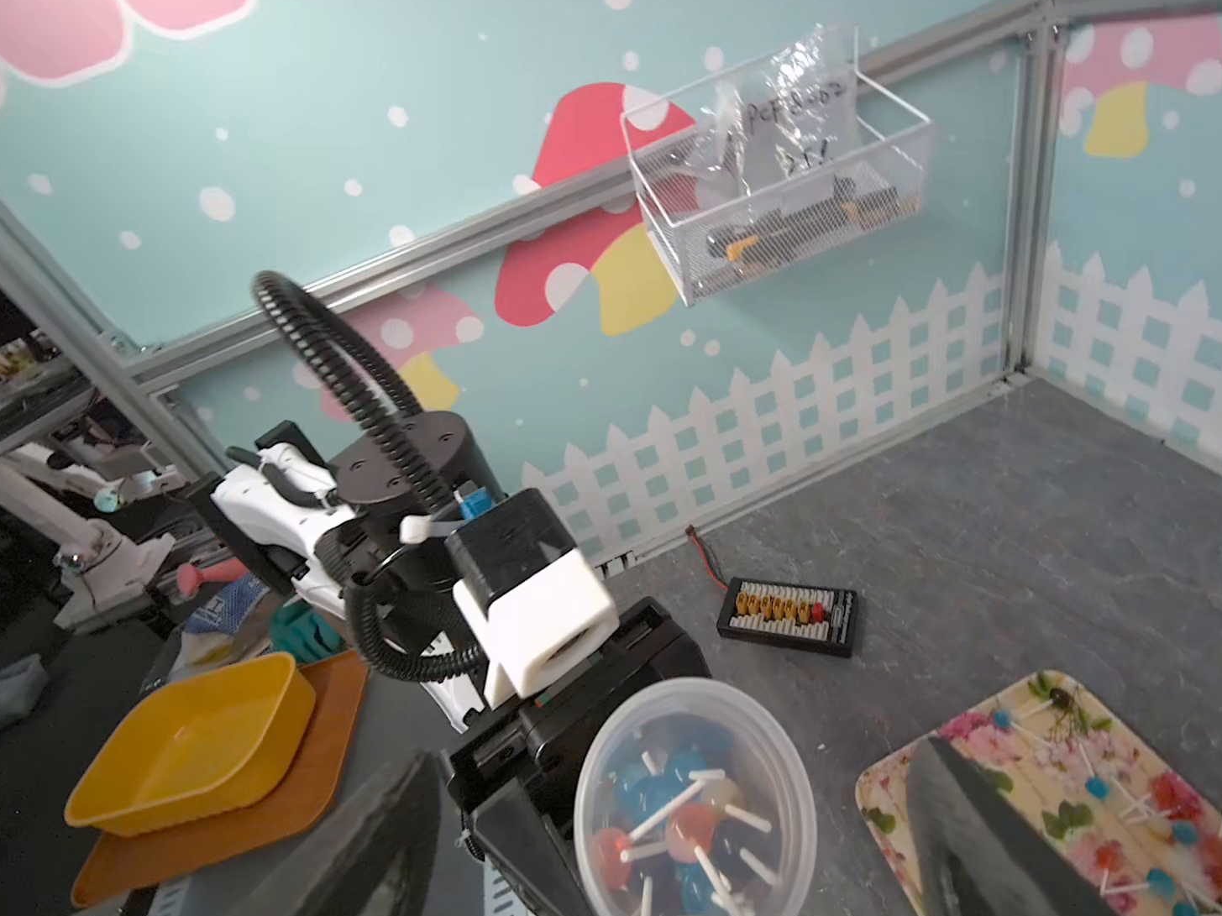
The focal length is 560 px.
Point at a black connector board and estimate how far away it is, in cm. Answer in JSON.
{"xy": [794, 616], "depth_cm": 60.8}
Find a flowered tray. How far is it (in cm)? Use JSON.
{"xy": [1051, 745], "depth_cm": 46.1}
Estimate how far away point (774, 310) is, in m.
0.731
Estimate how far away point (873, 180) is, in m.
0.535
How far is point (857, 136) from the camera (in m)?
0.575
